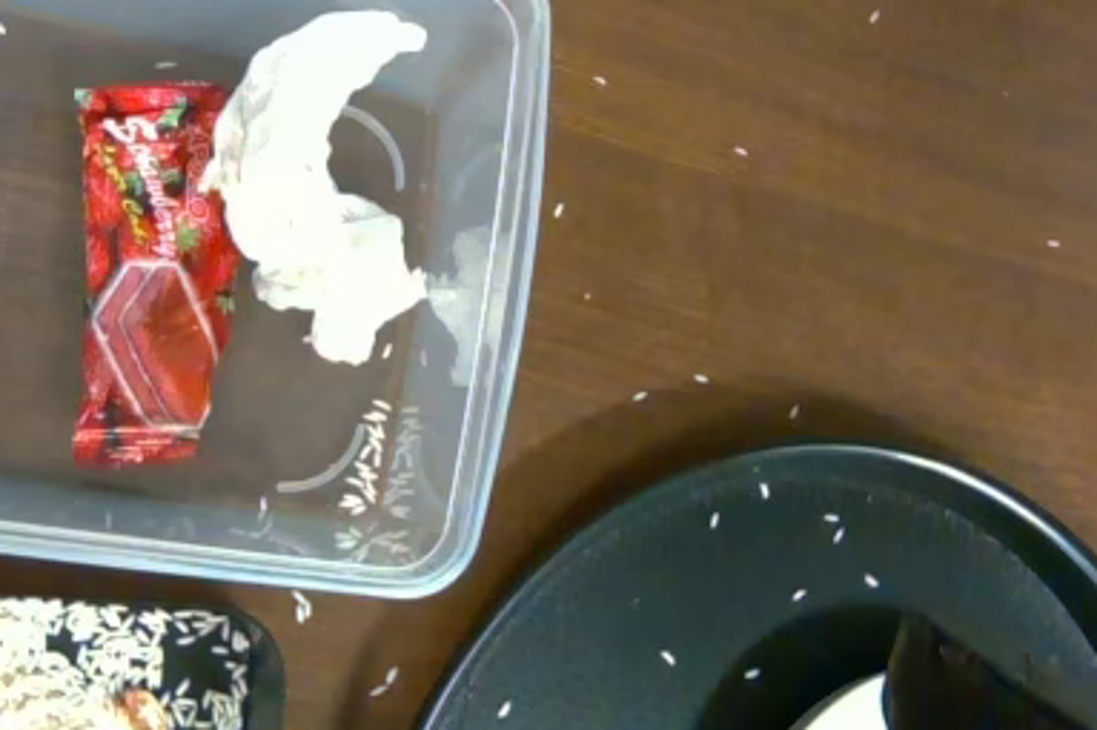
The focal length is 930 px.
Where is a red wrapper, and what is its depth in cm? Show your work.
Pixel: (158, 236)
Edges: (154, 460), (160, 85)
Apparent span = sqrt((160 - 154)^2 + (460 - 85)^2) = 375 px
Physical span ≈ 13.2 cm
Distance = focal length * physical span / apparent span = 930 * 13.2 / 375 = 32.7 cm
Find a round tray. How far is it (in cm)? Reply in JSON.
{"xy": [711, 608], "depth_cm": 36.1}
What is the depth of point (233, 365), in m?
0.336
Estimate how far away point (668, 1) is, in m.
0.397
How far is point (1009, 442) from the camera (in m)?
0.407
